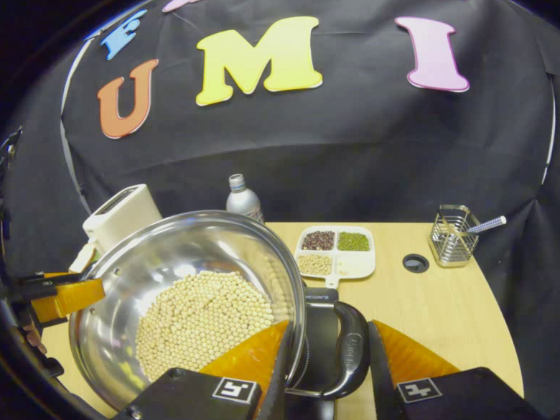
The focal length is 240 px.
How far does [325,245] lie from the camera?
47.9 cm

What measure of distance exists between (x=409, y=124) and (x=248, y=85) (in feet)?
1.540

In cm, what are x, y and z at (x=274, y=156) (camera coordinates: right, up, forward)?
(-2.0, 17.6, 66.3)

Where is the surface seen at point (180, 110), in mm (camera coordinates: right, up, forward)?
(-332, 363, 626)

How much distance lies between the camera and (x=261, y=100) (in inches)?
23.37

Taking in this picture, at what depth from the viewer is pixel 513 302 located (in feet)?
1.492

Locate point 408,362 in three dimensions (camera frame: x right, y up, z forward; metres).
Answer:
(0.053, -0.075, 0.068)

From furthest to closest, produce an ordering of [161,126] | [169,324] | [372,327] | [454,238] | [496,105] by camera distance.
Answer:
1. [161,126]
2. [496,105]
3. [454,238]
4. [169,324]
5. [372,327]

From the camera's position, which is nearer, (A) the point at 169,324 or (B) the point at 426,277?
(A) the point at 169,324

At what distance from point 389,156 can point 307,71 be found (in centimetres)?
36.4

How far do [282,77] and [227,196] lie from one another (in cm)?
44.9

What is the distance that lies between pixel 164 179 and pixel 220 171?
9.08 inches

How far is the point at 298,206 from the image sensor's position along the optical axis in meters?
0.728

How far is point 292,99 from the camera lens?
577 millimetres

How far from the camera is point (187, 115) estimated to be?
63.5 cm

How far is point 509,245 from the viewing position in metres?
0.539

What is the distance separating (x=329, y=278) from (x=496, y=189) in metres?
0.638

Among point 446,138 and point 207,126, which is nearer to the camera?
point 446,138

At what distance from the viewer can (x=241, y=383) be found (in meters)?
0.061

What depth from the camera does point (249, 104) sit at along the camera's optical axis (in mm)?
605

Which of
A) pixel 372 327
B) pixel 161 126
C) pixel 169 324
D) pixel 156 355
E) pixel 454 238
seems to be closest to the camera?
pixel 372 327

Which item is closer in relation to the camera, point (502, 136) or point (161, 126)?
point (502, 136)

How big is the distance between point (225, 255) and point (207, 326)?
9.1 centimetres
